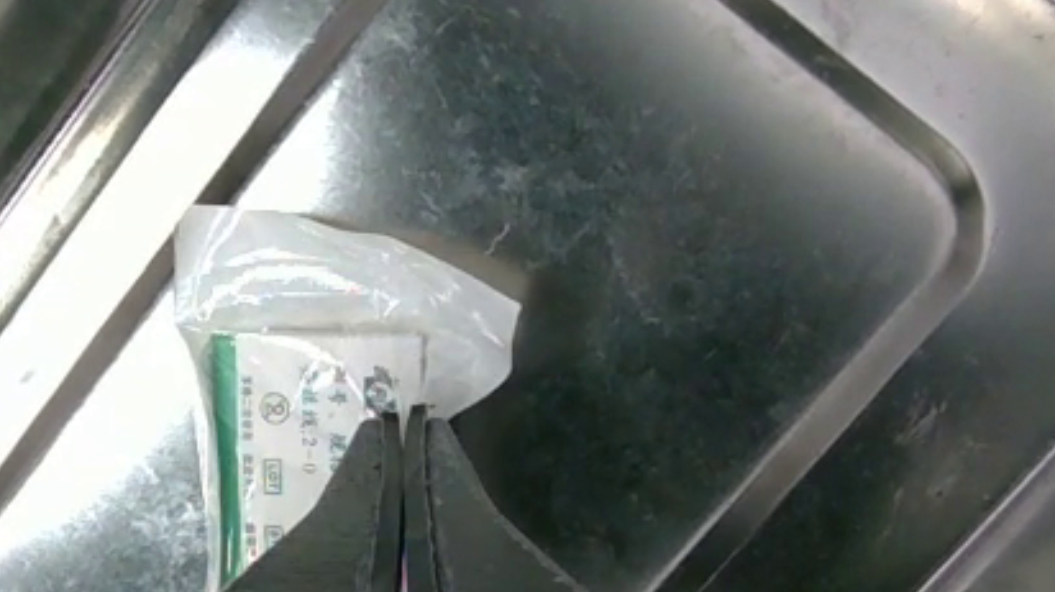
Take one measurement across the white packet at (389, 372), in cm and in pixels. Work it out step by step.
Physical size ≈ 4.5 cm
Endpoints: (204, 397), (511, 356)
Size in the image = √((511 − 204)² + (397 − 356)²) = 310 px
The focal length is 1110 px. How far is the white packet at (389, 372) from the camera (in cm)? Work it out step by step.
Depth = focal length × physical size / size in the image = 1110 × 4.5 / 310 = 16.1 cm
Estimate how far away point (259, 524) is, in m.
0.161
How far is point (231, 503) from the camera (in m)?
0.163
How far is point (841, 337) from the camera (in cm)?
16.0
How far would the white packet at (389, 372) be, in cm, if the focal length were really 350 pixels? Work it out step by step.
Depth = focal length × physical size / size in the image = 350 × 4.5 / 310 = 5.1 cm
